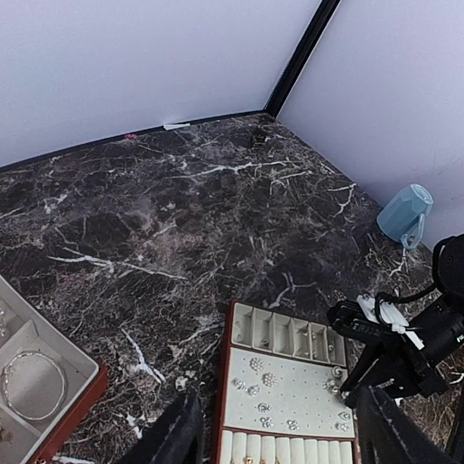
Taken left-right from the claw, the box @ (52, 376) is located 20.8 cm to the left.
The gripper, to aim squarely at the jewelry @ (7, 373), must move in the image down.
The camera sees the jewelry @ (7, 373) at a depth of 22.4 cm.
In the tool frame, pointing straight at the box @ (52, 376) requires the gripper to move down.
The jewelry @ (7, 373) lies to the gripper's left.
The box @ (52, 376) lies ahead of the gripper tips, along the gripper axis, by 10.9 cm.
